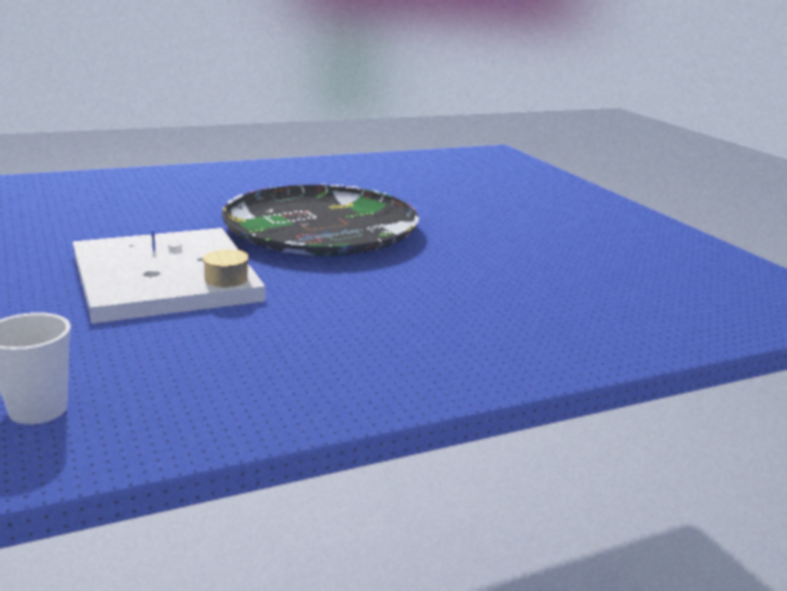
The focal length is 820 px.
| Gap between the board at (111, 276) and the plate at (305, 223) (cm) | 0.7 centimetres |
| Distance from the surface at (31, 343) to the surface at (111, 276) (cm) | 23.2 centimetres |
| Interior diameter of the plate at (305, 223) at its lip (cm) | 26.7 centimetres |
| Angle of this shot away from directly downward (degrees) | 66 degrees |
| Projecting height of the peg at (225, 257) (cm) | 2.7 centimetres |
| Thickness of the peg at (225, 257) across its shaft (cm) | 5.0 centimetres |
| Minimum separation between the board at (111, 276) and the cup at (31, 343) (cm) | 14.4 centimetres |
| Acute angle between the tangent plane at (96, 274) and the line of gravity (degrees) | 90 degrees |
